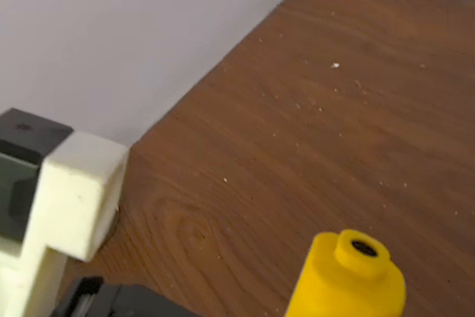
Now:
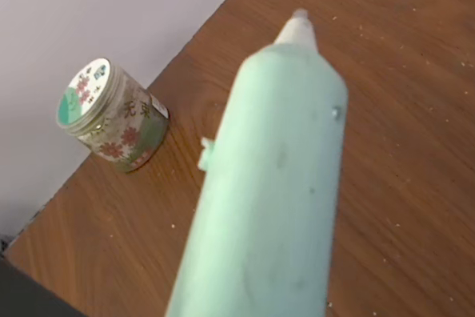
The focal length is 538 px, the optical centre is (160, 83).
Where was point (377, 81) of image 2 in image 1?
[313, 191]
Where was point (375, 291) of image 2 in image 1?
out of view
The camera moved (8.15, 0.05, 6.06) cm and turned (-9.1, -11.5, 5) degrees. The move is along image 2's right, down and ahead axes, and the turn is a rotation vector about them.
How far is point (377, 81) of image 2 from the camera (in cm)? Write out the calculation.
Match in image 1: (313, 191)
Lens distortion: small, but non-square pixels can throw off triangulation
Depth ≈ 42.3 cm
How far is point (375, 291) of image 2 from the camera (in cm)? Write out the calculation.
Match in image 1: out of view, so can't triangulate
Depth ≈ 33.4 cm
